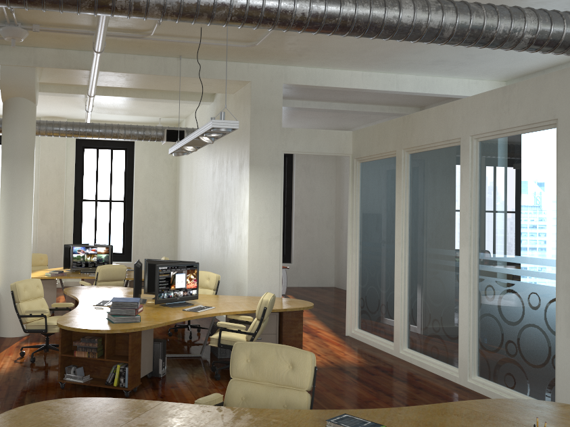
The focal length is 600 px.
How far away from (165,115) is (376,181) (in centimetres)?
682

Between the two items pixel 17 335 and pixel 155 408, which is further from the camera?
pixel 17 335

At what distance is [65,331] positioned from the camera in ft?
20.9

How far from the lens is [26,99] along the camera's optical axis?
878cm

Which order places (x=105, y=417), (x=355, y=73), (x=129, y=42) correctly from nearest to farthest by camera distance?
(x=105, y=417) → (x=129, y=42) → (x=355, y=73)

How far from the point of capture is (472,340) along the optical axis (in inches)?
293

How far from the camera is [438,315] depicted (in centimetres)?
815

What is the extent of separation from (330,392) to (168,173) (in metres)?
10.4

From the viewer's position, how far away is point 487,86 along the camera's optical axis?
11.2 meters

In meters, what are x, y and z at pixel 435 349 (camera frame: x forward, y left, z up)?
(8.20, -1.90, -1.75)

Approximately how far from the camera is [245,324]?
8097 mm

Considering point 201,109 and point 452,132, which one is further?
point 201,109

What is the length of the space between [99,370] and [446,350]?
4.30m

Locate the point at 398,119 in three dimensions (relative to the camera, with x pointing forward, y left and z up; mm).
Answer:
(8985, -1599, 1361)

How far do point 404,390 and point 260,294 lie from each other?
3.19 meters

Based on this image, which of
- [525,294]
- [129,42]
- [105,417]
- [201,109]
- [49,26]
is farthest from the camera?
[201,109]

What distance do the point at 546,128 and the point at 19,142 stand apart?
23.0 feet

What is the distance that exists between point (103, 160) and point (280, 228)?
1507cm

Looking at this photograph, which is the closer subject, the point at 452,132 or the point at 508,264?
the point at 508,264

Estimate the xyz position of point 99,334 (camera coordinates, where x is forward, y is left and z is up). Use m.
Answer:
(6.46, 2.06, -1.35)

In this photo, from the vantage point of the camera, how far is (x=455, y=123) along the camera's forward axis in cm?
775

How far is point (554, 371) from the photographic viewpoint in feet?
21.0

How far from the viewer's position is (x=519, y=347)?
22.4 feet
